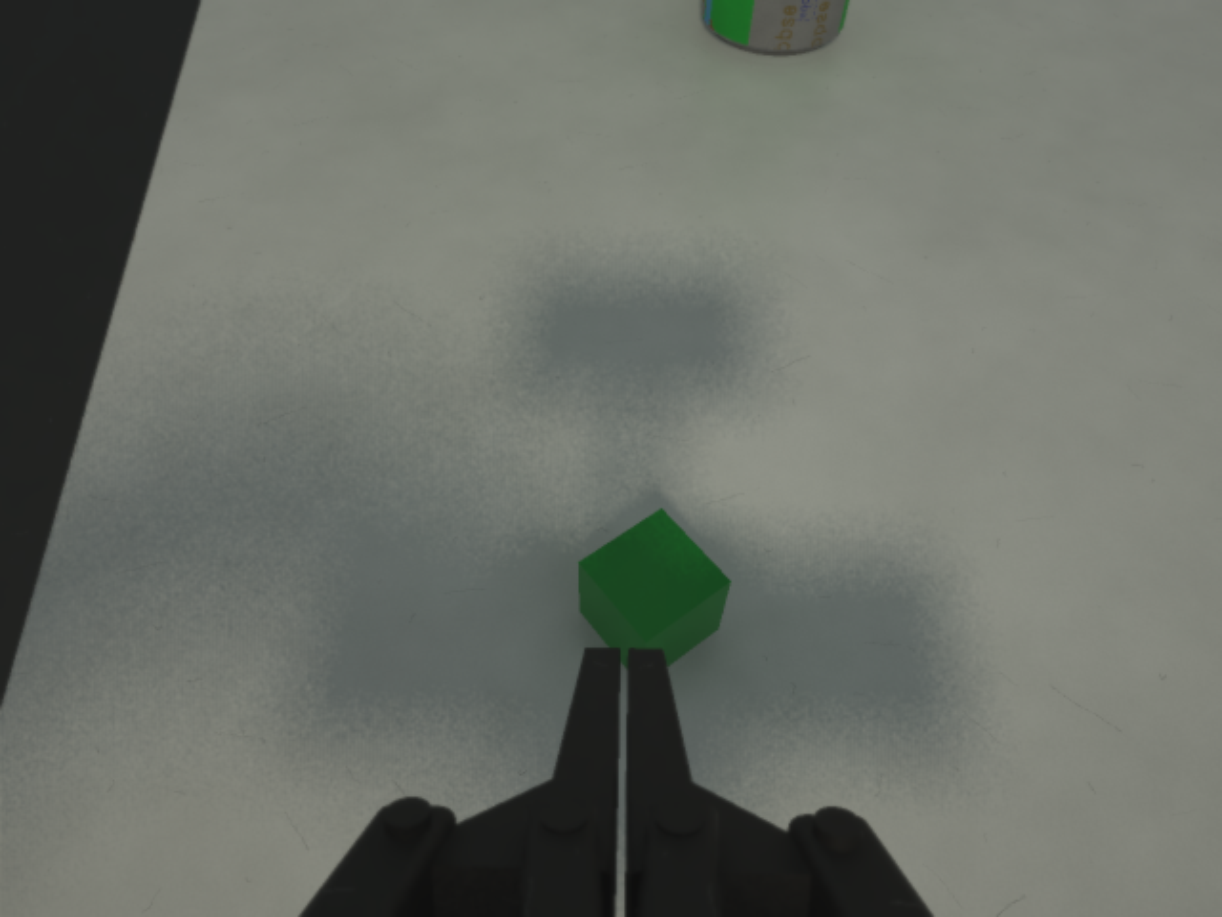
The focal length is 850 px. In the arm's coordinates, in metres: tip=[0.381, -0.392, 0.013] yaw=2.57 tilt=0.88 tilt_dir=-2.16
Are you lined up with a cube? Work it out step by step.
Cube: at (652, 589)
Where the gripper would land if lowered straight down: (614, 836)
Gap right in the picture ≈ 0.007 m
Gap up in the picture ≈ 0.047 m
Picture right, in the arm's axes = (cos(yaw), sin(yaw)) = (cos(2.57), sin(2.57)) = (-0.841, 0.541)
Picture up, in the arm's axes = (-sin(yaw), cos(yaw)) = (-0.541, -0.841)
Move = gap right * picture right + gap up * picture up = 0.007 * (-0.841, 0.541) + 0.047 * (-0.541, -0.841) = (-0.031, -0.036) m
Goal = tip + move = (0.381, -0.392) + (-0.031, -0.036) = (0.350, -0.428) m
Distance to move = sqrt((-0.031)^2 + (-0.036)^2) = 0.048 m
Lined up (within 0.02 m)? 0.048 >= 0.02, so no
